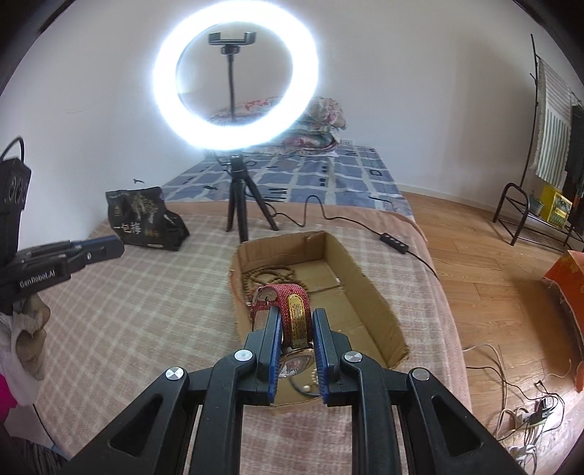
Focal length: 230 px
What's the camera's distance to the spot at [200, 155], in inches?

It's roughly 45.0in from the lens.

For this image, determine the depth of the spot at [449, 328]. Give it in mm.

Around 304mm.

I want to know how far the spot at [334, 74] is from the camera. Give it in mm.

Approximately 1152mm.

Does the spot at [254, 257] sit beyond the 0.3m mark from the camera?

Yes.

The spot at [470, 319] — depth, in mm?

Looks like 651mm.

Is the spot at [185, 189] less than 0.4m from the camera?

No.

